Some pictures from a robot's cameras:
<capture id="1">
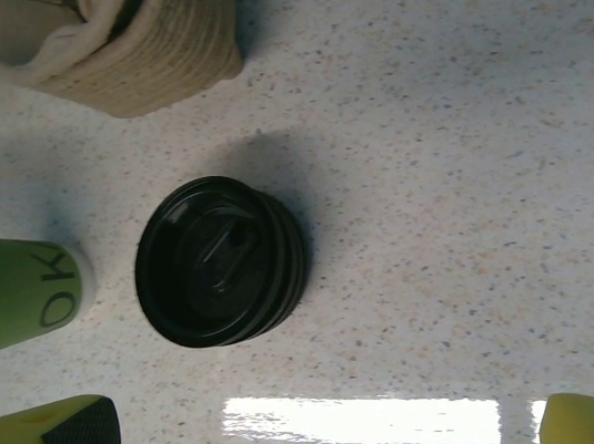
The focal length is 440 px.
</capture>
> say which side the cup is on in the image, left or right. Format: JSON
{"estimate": "left"}
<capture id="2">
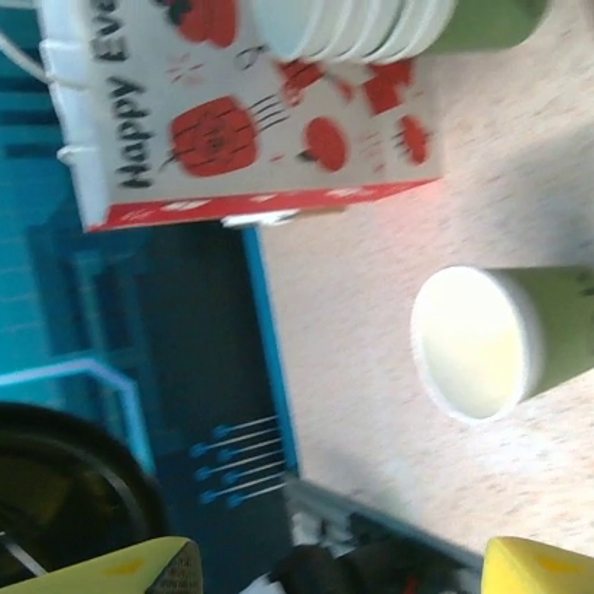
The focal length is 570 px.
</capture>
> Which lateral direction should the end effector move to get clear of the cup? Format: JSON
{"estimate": "left"}
